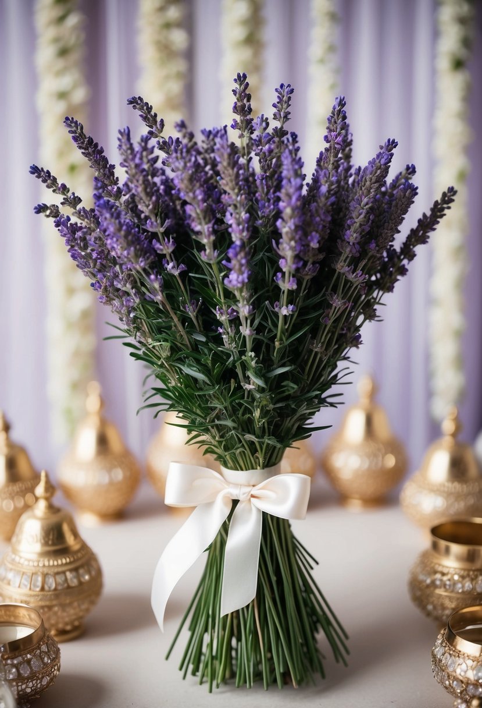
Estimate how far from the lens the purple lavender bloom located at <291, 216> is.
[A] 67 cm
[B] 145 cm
[A]

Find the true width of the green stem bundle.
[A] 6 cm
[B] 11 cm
[B]

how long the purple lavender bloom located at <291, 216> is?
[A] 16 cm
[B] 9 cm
[B]

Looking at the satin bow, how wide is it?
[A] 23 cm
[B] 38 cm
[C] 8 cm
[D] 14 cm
[C]

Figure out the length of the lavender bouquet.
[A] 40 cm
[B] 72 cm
[A]

